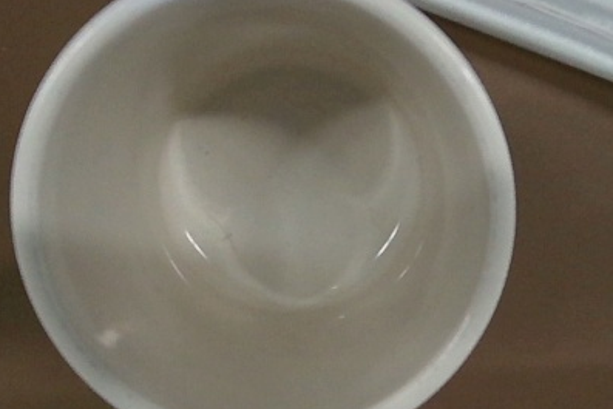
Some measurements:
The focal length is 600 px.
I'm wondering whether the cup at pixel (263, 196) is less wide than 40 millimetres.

No.

